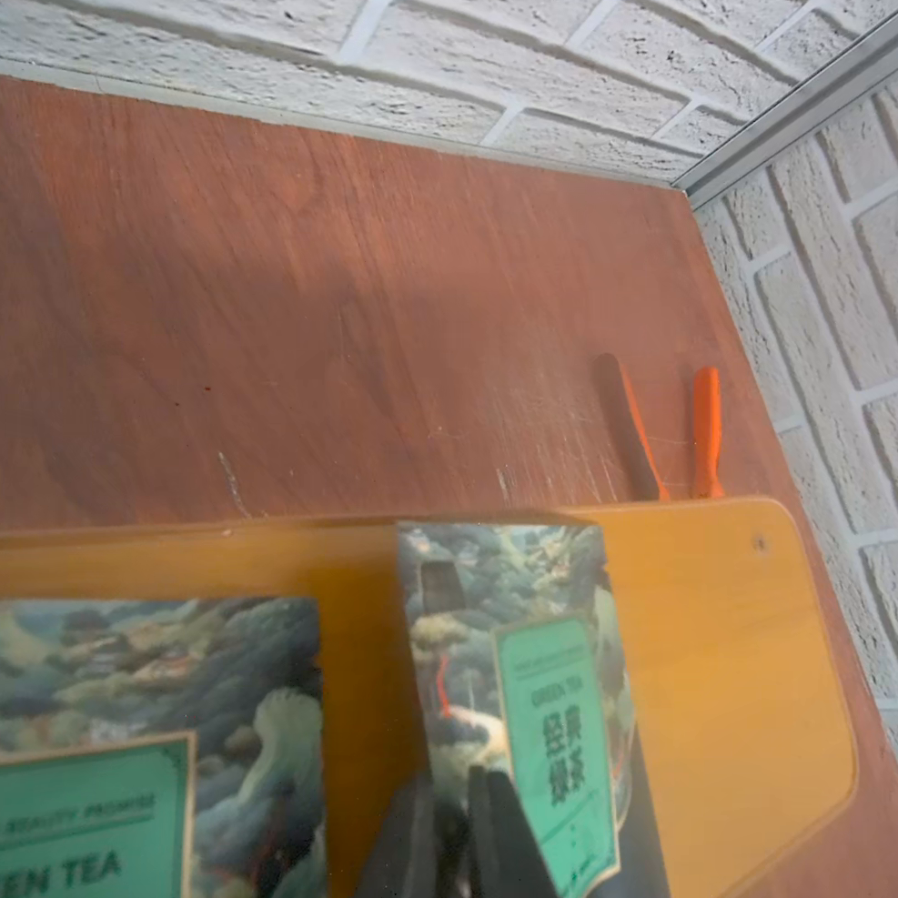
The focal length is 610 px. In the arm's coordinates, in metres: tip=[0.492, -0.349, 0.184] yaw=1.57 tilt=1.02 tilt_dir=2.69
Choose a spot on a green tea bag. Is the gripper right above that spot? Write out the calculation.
Green tea bag: at (529, 697)
Spot straight below the gripper: (394, 786)
Gap right in the image ≈ 0.013 m
Gap up in the image ≈ 0.014 m
Image right, in the arm's axes = (cos(yaw), sin(yaw)) = (cos(1.57), sin(1.57)) = (0.001, 1.000)
Image up, in the arm's axes = (-sin(yaw), cos(yaw)) = (-1.000, 0.001)
Move = gap right · image right + gap up · image up = 0.013 · (0.001, 1.000) + 0.014 · (-1.000, 0.001) = (-0.014, 0.013) m
New position = tip + move = (0.492, -0.349) + (-0.014, 0.013) = (0.478, -0.336) m
Length of the move = √((-0.014)² + 0.013²) = 0.019 m
Lined up (within 0.02 m)? 0.019 < 0.02, so yes
